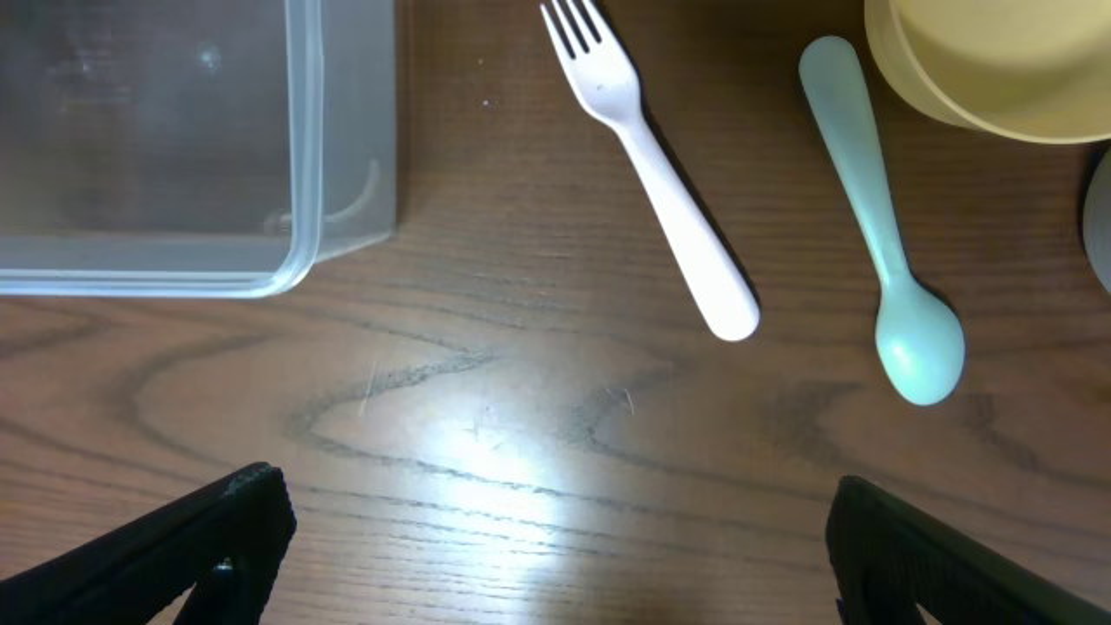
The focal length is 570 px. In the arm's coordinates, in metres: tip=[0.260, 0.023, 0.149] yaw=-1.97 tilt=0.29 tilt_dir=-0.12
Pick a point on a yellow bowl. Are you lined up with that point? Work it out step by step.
Yellow bowl: pixel (997, 63)
Going straight down, the gripper lands at: (582, 335)
Offset right in the picture ≈ 0.161 m
Offset up in the picture ≈ 0.112 m
Picture right, in the arm's axes = (cos(yaw), sin(yaw)) = (cos(-1.97), sin(-1.97)) = (-0.389, -0.921)
Picture up, in the arm's axes = (-sin(yaw), cos(yaw)) = (0.921, -0.389)
Move = offset right · picture right + offset up · picture up = 0.161 · (-0.389, -0.921) + 0.112 · (0.921, -0.389) = (0.041, -0.192) m
Target = tip + move = (0.260, 0.023) + (0.041, -0.192) = (0.301, -0.169) m
Distance to move = √(0.041² + (-0.192)²) = 0.196 m
Lined up (within 0.02 m)? 0.196 ≥ 0.02, so no
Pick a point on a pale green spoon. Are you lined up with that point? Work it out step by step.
Pale green spoon: pixel (920, 337)
Going straight down, the gripper lands at: (582, 335)
Offset right in the picture ≈ 0.142 m
Offset up in the picture ≈ 0.003 m
Picture right, in the arm's axes = (cos(yaw), sin(yaw)) = (cos(-1.97), sin(-1.97)) = (-0.389, -0.921)
Picture up, in the arm's axes = (-sin(yaw), cos(yaw)) = (0.921, -0.389)
Move = offset right · picture right + offset up · picture up = 0.142 · (-0.389, -0.921) + 0.003 · (0.921, -0.389) = (-0.052, -0.132) m
Target = tip + move = (0.260, 0.023) + (-0.052, -0.132) = (0.208, -0.109) m
Distance to move = √((-0.052)² + (-0.132)²) = 0.142 m
Lined up (within 0.02 m)? 0.142 ≥ 0.02, so no
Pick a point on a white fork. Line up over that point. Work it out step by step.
White fork: pixel (599, 70)
Going straight down, the gripper lands at: (582, 335)
Offset right in the picture ≈ 0.006 m
Offset up in the picture ≈ 0.112 m
Picture right, in the arm's axes = (cos(yaw), sin(yaw)) = (cos(-1.97), sin(-1.97)) = (-0.389, -0.921)
Picture up, in the arm's axes = (-sin(yaw), cos(yaw)) = (0.921, -0.389)
Move = offset right · picture right + offset up · picture up = 0.006 · (-0.389, -0.921) + 0.112 · (0.921, -0.389) = (0.101, -0.049) m
Target = tip + move = (0.260, 0.023) + (0.101, -0.049) = (0.361, -0.026) m
Distance to move = √(0.101² + (-0.049)²) = 0.112 m
Lined up to begin with (within 0.02 m)? 0.112 ≥ 0.02, so no
